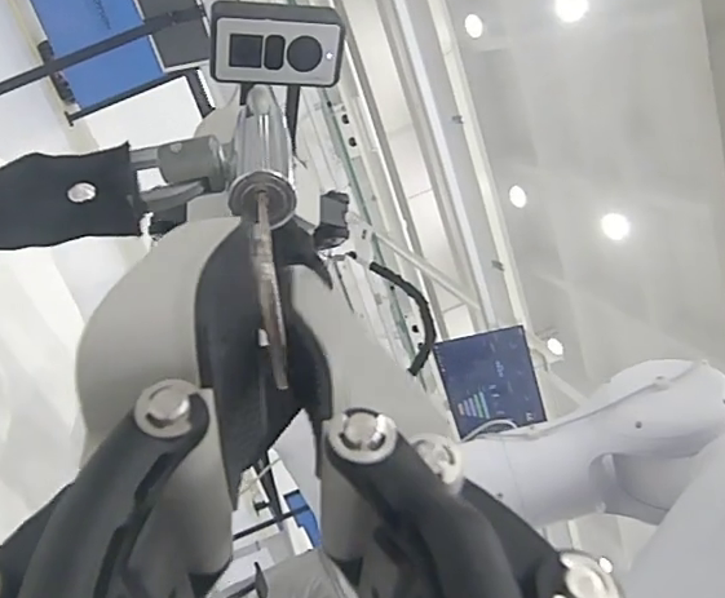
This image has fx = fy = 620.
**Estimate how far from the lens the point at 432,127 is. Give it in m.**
about 5.27 metres

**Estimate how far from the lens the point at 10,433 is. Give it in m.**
about 0.39 metres

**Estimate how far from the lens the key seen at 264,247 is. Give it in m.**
about 0.12 metres

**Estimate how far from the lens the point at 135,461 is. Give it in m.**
about 0.08 metres

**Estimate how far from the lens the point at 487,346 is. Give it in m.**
about 4.19 metres

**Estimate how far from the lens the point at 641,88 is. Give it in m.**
about 4.48 metres

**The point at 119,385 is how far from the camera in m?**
about 0.10 metres

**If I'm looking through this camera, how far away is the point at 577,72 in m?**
about 4.72 metres

